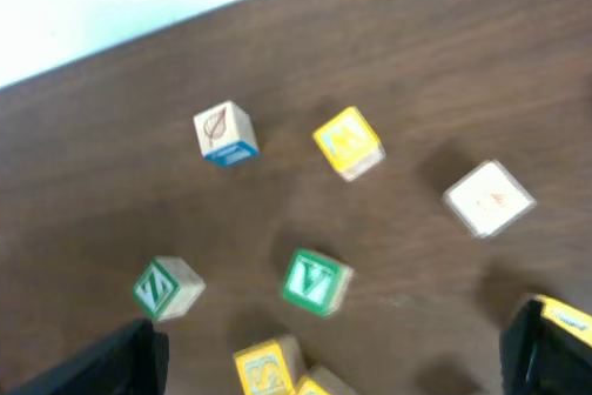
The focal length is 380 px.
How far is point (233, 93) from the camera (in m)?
0.292
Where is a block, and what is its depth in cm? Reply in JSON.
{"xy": [345, 138], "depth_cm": 22.8}
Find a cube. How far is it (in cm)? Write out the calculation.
Location: (228, 142)
Opposite edges: (217, 106), (234, 164)
Size in the image = sqrt((234 - 217)^2 + (164 - 106)^2) = 60 px
Physical size ≈ 4.2 cm
Distance from the camera = focal length * physical size / size in the image = 380 * 4.2 / 60 = 26.6 cm
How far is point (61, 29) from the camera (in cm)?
31.3
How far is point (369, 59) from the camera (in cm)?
26.6
